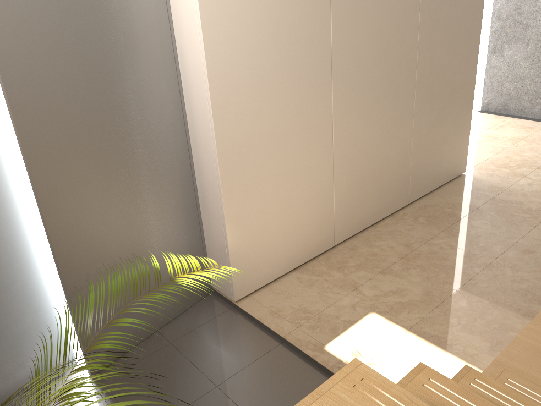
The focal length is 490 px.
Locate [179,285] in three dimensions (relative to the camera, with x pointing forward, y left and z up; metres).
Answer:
(2.59, 0.49, -0.44)

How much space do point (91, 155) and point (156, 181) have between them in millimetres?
371

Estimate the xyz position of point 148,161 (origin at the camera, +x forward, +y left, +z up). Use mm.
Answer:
(2253, 562, 192)

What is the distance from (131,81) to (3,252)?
2.88 feet

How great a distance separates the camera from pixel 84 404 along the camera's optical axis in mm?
2128

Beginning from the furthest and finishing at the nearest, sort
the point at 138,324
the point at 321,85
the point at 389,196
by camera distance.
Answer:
the point at 389,196 → the point at 321,85 → the point at 138,324

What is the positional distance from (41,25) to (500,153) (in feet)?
12.8

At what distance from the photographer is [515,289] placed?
260 centimetres

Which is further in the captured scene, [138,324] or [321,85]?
[321,85]

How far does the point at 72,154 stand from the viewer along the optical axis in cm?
195

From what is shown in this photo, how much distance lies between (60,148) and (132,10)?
2.11ft

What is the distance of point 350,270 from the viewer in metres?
2.87

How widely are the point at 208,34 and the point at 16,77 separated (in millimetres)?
778

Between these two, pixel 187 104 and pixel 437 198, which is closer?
pixel 187 104

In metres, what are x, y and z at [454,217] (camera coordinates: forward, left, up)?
(3.36, -1.27, -0.10)

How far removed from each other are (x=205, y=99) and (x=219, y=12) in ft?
1.22

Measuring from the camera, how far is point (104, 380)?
2.25 m

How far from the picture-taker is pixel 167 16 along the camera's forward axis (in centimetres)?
216

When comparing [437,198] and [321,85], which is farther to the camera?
[437,198]

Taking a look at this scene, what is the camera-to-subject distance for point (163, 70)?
2.21 meters

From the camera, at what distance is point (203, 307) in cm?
269

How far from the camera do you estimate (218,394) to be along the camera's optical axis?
2124 millimetres

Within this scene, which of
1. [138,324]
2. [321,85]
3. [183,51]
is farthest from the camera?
[321,85]
